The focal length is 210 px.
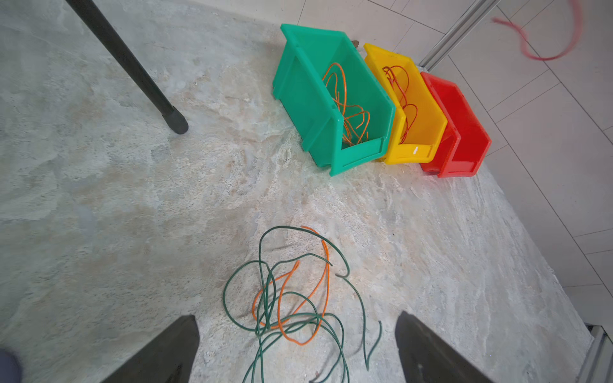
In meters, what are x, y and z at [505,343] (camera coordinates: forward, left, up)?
(0.321, -0.313, -0.201)

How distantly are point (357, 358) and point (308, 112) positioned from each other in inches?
10.68

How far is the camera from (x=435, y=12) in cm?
52.4

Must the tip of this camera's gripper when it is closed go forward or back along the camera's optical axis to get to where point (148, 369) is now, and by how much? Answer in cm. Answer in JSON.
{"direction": "back", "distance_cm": 3.1}

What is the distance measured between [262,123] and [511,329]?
48.8cm

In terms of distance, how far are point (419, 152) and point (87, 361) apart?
17.47 inches

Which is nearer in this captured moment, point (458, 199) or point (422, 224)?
point (422, 224)

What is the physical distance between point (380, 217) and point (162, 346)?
0.295 meters

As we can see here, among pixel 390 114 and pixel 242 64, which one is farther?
pixel 242 64

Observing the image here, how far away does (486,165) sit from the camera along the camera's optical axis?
57.7 cm

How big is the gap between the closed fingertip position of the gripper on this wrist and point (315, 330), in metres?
0.136

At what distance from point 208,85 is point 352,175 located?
230mm

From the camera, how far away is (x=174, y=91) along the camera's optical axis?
0.255 metres

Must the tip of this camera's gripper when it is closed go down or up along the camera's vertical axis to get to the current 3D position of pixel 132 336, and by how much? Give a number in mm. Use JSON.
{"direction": "down", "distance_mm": 44}

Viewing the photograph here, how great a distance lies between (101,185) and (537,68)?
81.2cm

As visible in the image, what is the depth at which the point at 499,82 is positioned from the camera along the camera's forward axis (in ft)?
1.754

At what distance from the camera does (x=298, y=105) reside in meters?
0.291

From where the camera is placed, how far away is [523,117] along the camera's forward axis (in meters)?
0.507

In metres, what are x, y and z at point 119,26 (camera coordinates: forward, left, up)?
(0.258, 0.215, 0.197)

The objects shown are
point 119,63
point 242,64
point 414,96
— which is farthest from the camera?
point 414,96

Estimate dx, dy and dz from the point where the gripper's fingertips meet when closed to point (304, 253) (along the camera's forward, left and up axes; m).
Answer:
(0.147, -0.007, -0.005)

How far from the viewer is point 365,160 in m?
0.301

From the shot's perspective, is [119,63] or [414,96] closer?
[119,63]

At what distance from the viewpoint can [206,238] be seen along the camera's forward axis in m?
0.207

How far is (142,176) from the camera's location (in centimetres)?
20.5

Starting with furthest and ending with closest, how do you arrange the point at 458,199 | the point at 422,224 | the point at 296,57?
the point at 458,199 > the point at 422,224 > the point at 296,57

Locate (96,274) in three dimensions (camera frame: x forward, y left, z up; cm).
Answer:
(16.5, 15.6, -5.3)
